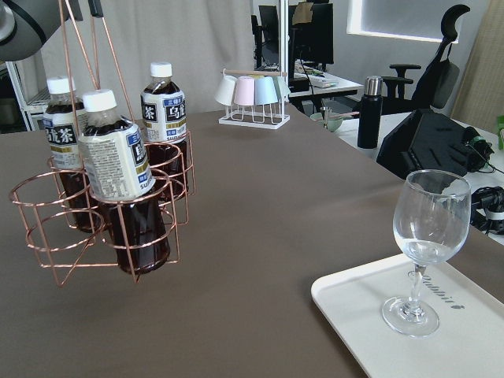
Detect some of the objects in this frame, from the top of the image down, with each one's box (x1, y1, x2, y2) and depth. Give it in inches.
- black computer monitor: [289, 3, 334, 65]; 85.9 in
- black office chair: [382, 5, 470, 114]; 100.9 in
- dark plastic bottle: [141, 62, 187, 197]; 18.2 in
- white cup rack: [216, 69, 290, 129]; 52.4 in
- black thermos bottle: [358, 76, 383, 149]; 48.5 in
- dark plastic bottle: [43, 76, 92, 232]; 16.9 in
- dark plastic bottle: [80, 90, 170, 274]; 13.3 in
- clear wine glass: [382, 170, 471, 337]; 14.8 in
- white tray: [311, 254, 504, 378]; 17.3 in

